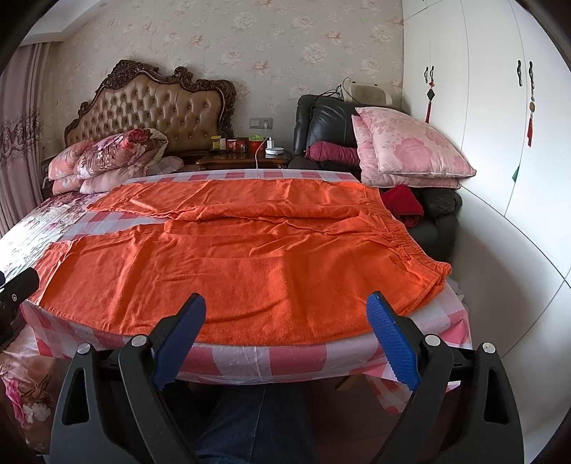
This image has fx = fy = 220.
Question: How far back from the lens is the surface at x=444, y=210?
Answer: 84.0 cm from the camera.

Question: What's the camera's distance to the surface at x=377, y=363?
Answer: Roughly 21.2 cm from the viewpoint.

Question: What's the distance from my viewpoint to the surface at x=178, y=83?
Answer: Close to 125.6 cm.

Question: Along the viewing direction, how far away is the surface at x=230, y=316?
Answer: Approximately 22.0 cm.

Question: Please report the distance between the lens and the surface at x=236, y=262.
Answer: 29.2 cm or so.

